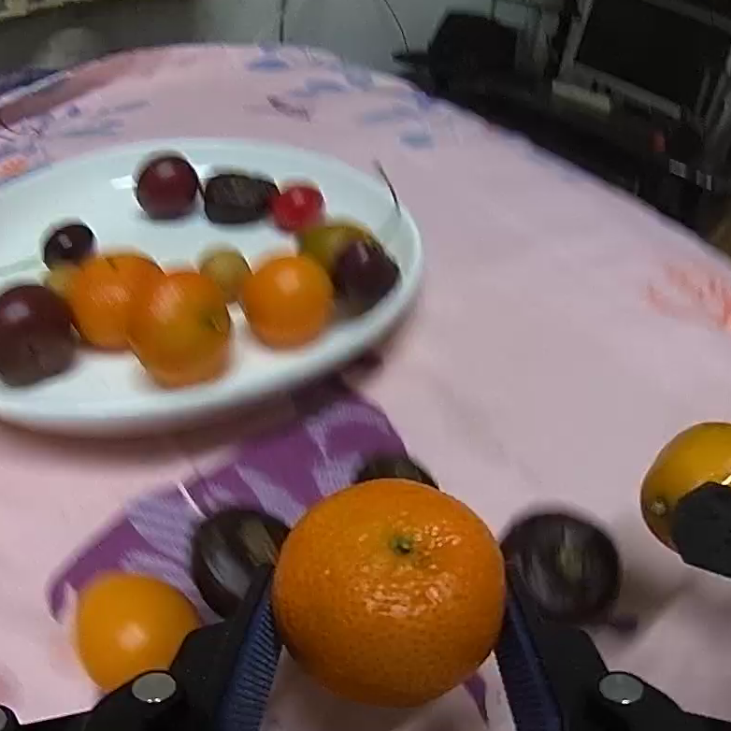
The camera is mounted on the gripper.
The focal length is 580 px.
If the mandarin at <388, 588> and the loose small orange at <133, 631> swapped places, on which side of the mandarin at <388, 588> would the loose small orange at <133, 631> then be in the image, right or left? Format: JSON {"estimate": "right"}
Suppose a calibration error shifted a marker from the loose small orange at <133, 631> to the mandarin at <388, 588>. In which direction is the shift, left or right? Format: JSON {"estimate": "right"}
